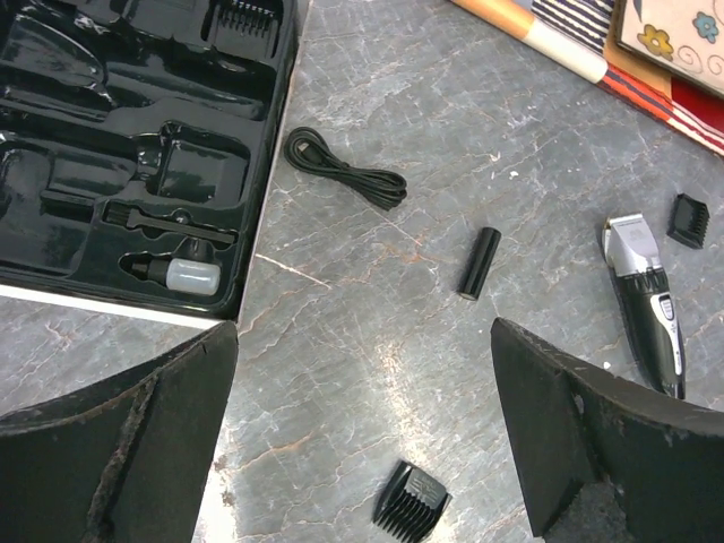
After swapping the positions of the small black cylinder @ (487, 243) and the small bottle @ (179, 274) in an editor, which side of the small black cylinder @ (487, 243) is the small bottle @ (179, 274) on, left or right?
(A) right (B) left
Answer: A
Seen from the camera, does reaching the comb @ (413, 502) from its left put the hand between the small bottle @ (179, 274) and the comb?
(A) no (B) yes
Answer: B
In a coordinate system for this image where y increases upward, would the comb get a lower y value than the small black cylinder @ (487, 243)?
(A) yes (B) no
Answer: A
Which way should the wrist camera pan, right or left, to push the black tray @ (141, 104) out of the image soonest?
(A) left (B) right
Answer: B
